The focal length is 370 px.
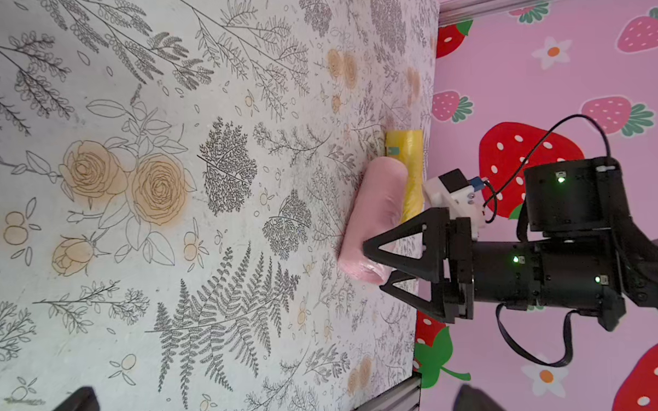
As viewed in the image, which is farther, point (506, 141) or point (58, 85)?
point (506, 141)

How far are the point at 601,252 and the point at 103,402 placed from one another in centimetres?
38.2

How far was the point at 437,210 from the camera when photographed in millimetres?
372

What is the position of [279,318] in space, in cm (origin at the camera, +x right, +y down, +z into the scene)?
(-4.4, 9.0, 31.3)

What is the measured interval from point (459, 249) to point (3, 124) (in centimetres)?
34.5

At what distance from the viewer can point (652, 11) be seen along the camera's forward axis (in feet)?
2.249

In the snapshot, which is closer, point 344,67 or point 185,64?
point 185,64

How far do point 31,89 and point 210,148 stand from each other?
0.105 meters

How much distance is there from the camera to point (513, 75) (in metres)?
0.764

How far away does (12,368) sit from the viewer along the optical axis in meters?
0.140

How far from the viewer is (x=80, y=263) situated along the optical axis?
0.163 m

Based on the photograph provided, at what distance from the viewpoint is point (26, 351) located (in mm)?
145

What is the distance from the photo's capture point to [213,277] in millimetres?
242

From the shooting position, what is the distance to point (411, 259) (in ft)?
1.207

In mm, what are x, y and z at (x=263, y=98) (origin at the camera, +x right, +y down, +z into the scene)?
(-53, -79, 283)

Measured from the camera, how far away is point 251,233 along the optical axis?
0.904ft

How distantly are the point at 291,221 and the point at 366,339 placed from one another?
0.763 ft

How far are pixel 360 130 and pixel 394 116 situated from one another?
5.01 inches

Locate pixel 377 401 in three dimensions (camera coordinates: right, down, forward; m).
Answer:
(0.064, 0.257, 0.537)

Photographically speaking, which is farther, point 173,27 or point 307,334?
point 307,334

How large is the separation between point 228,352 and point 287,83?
0.207 metres

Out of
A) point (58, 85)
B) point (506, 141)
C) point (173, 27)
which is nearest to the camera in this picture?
point (58, 85)

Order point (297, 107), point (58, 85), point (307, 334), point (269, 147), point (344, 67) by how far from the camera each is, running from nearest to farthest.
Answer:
point (58, 85) < point (269, 147) < point (297, 107) < point (307, 334) < point (344, 67)
